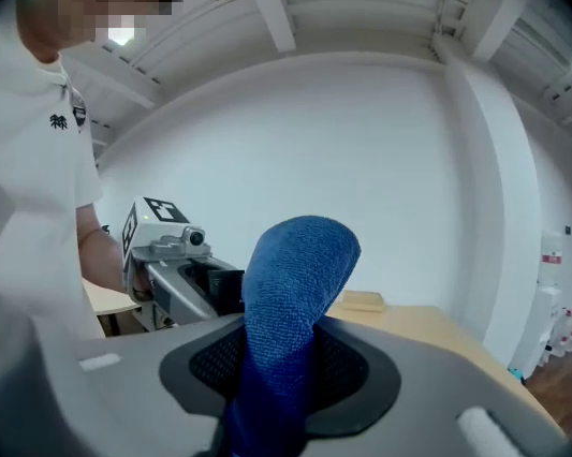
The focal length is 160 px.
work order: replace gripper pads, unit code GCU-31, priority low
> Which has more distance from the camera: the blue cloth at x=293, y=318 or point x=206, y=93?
Point x=206, y=93.
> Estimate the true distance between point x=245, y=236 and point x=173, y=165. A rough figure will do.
42 inches.
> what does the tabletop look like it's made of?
it looks like it's made of light-coloured wood.
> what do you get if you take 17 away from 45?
28
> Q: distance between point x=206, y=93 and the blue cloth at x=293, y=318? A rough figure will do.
79 inches.
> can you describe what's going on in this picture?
a gripper in the foreground is pinching a piece of blue fabric. on the left, someone in a white t-shirt is holding another gripper device with black and white markers on it. behind them is a plain white wall and a light wooden table.
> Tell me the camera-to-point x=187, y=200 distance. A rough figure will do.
50 inches.
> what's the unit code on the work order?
the unit code is GCU-31.
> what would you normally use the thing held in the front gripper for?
wiping or drying things
